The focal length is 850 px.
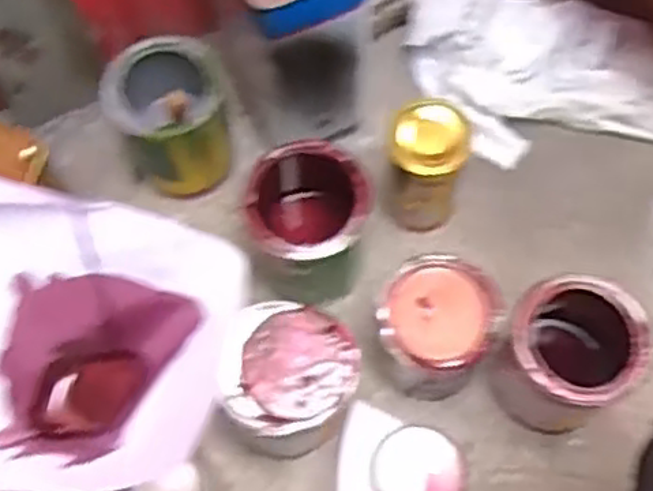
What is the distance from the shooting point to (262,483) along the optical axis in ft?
2.459

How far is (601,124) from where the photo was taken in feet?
2.744

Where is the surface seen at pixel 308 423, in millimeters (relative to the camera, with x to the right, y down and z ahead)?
(-13, 133, 637)

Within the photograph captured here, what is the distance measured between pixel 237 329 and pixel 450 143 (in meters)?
0.240

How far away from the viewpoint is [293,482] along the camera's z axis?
74.6 cm

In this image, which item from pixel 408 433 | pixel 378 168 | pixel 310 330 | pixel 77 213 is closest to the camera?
pixel 77 213

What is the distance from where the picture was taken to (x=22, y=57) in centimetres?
76.1

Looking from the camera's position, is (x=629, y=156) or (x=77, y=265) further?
(x=629, y=156)

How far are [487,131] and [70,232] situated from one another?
614 mm

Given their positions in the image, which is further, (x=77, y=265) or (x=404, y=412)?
(x=404, y=412)

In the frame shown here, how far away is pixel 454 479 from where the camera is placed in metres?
0.713

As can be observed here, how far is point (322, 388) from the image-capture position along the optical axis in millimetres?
636

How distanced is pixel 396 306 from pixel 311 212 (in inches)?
6.32

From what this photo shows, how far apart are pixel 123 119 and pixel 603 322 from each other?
0.462 m

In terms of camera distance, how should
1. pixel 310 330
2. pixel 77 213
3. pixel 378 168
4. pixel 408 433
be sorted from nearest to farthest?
pixel 77 213, pixel 310 330, pixel 408 433, pixel 378 168

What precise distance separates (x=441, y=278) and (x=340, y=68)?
209mm

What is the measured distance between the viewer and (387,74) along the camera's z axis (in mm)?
909

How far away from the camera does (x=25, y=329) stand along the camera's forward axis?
0.324 meters

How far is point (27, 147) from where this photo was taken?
0.593 meters

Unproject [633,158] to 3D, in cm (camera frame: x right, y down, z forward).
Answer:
(30.3, -8.6, 84.1)

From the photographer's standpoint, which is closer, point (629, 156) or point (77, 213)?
point (77, 213)

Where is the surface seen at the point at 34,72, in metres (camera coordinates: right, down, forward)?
(-0.276, -0.163, 0.789)

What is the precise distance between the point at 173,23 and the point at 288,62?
0.593 ft
